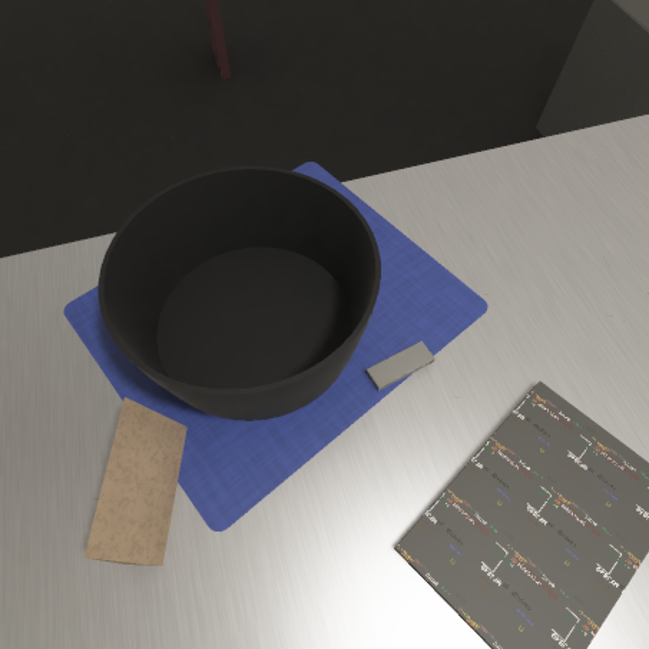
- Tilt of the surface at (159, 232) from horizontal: 82°
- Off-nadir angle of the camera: 31°
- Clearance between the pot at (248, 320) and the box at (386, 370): 0.02 metres
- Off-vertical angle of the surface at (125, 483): 24°
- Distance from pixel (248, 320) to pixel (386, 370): 0.15 metres
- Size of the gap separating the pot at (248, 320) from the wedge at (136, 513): 0.02 metres
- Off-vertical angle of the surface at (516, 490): 90°
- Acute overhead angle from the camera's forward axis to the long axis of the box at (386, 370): 60°
